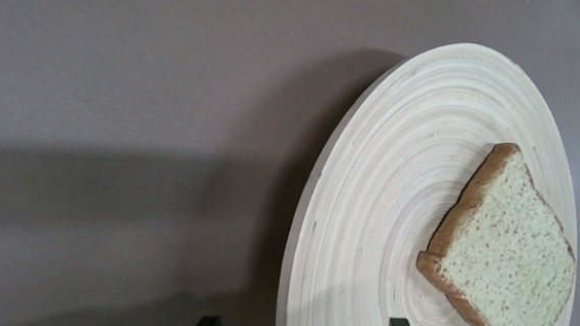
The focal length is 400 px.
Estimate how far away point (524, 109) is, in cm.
30.1
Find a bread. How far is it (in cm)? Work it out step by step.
Location: (507, 252)
Endpoints: (463, 318), (547, 204)
Span in pixels = sqrt((547 - 463)**2 + (318 - 204)**2) = 142 px
Actual span ~ 11.3 cm
Distance = focal length * actual span / span in pixels = 400 * 11.3 / 142 = 31.8 cm
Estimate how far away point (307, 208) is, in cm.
17.5
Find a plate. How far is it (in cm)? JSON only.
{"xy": [388, 205], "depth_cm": 24.3}
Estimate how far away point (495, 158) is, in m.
0.29
